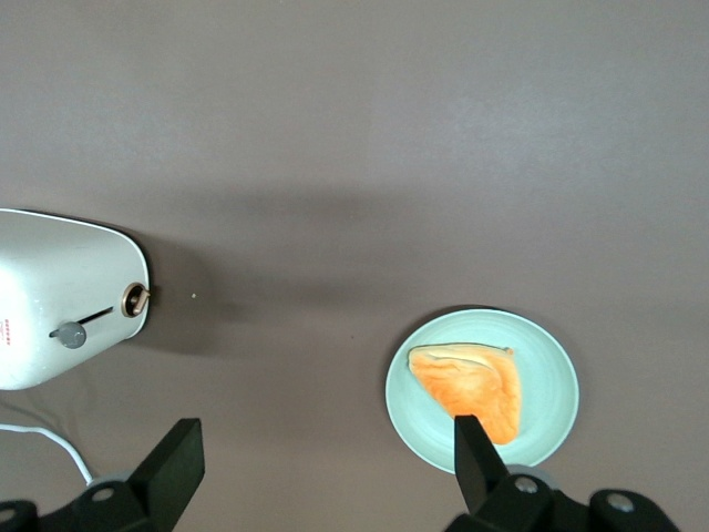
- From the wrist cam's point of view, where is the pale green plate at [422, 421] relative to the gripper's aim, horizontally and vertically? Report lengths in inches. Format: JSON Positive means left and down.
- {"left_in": -3.1, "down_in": 6.4}
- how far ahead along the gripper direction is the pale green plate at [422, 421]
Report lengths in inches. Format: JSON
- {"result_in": 12.2}
